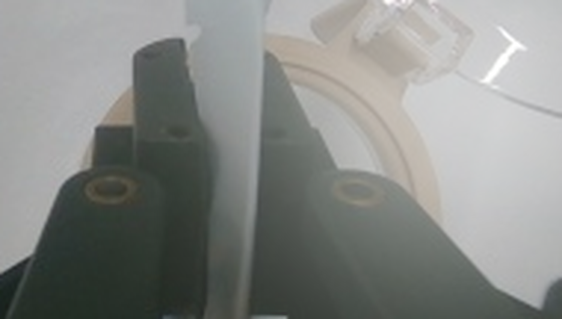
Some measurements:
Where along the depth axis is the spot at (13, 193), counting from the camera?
About 20.9 centimetres.

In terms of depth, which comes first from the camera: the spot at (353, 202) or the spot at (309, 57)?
The spot at (353, 202).

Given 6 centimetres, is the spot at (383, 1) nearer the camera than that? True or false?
False.

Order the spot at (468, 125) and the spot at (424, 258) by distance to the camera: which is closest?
The spot at (424, 258).

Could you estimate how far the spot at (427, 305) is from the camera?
About 6.5 centimetres.

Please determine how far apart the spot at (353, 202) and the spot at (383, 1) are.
About 6.2 centimetres.

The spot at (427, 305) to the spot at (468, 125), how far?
About 20.8 centimetres.

